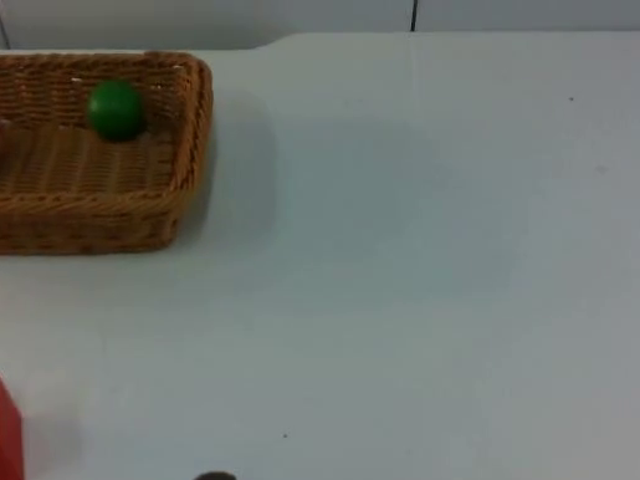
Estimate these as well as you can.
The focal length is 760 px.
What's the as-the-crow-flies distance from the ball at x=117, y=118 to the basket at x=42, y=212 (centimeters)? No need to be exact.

That's roughly 14 centimeters.

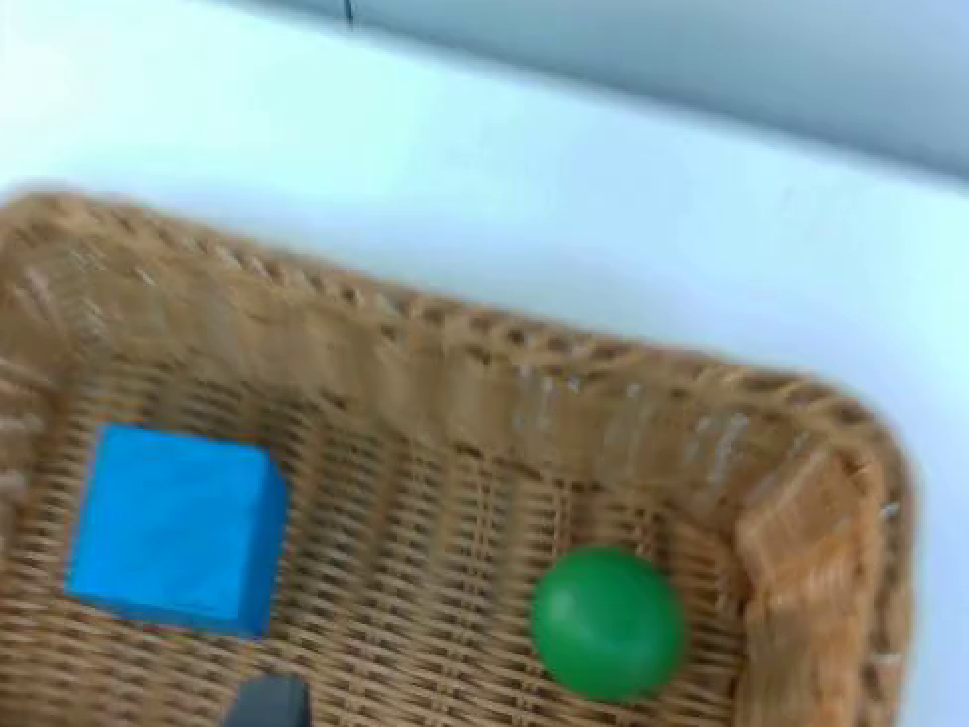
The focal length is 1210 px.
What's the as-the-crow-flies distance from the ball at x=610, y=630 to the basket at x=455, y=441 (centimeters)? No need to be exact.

That's roughly 8 centimeters.

